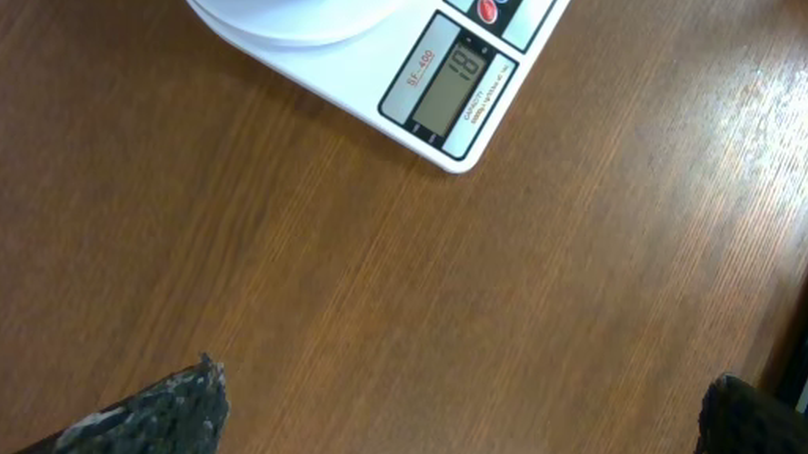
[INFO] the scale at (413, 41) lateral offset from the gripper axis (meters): 0.032 left
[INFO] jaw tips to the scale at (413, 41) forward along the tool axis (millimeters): 226
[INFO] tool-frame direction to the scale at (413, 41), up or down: up
